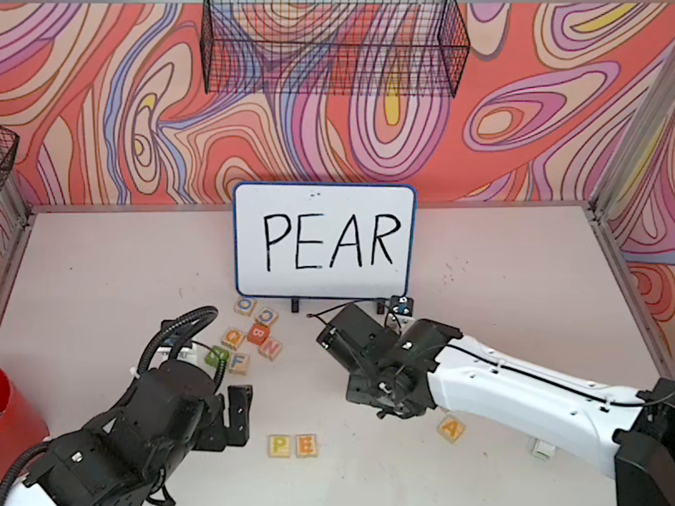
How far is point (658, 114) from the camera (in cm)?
108.0
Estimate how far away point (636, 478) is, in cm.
44.3
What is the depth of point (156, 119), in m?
1.113
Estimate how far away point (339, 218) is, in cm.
100.6
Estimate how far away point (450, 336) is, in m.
0.611
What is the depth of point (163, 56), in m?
1.012
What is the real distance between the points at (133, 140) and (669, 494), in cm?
98.4
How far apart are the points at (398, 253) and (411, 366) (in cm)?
44.6
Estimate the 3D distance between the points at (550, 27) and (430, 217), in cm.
38.9
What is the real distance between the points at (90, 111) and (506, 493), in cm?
92.2
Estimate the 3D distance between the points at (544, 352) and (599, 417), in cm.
56.9
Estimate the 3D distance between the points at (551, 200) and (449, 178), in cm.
23.9
